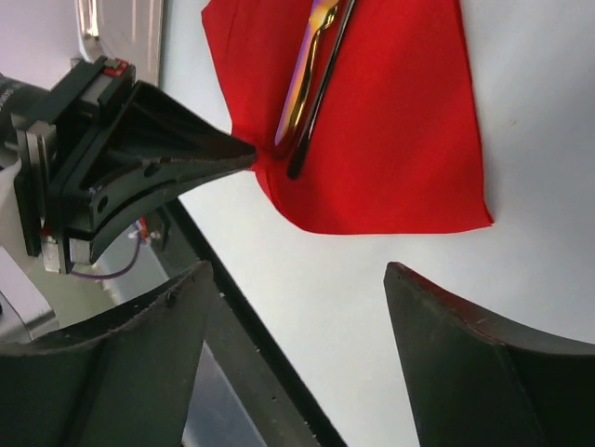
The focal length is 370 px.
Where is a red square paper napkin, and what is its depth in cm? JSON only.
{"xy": [393, 165], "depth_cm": 20.5}
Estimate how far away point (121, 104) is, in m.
0.20
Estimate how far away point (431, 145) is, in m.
0.18
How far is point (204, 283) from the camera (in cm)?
13.6
